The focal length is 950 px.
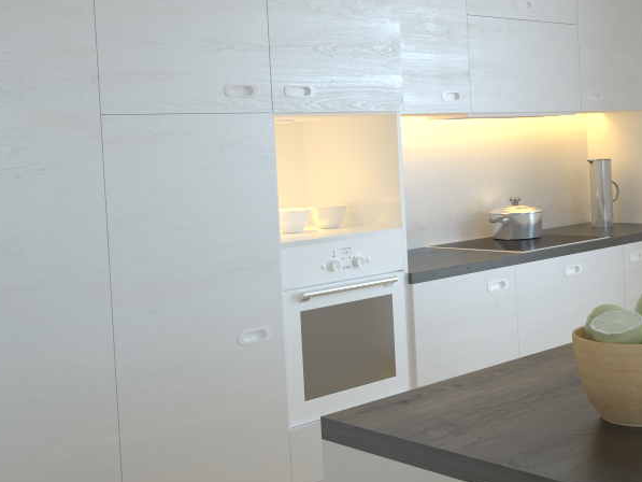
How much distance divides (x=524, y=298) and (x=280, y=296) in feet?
4.18

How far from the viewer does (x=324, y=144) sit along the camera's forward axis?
12.5ft

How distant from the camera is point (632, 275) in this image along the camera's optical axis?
447cm

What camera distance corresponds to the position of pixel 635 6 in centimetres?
478

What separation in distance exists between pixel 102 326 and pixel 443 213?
2.13 metres

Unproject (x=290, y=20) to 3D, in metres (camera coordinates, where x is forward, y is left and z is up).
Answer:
(3.12, 0.10, 0.73)

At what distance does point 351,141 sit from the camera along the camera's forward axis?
368cm

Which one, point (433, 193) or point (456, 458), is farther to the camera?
point (433, 193)

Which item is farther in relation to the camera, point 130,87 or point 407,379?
point 407,379

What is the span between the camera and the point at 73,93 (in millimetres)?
2658

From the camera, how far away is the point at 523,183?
191 inches

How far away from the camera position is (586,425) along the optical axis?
5.06ft

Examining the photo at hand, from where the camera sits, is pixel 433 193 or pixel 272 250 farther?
pixel 433 193

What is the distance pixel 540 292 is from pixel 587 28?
1.39 meters

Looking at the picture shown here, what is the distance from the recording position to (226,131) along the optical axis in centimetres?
298

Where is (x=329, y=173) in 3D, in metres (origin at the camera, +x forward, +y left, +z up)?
(3.80, -0.03, 0.27)

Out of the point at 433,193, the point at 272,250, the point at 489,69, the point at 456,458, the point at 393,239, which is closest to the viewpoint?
the point at 456,458

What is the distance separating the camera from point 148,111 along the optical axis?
2.81m

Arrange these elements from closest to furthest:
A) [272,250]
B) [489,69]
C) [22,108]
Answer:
[22,108] → [272,250] → [489,69]

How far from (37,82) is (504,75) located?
222 cm

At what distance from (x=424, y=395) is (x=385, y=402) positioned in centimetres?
8

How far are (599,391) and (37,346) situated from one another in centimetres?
164

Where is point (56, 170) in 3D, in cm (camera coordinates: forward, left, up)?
(264, 72, 19)
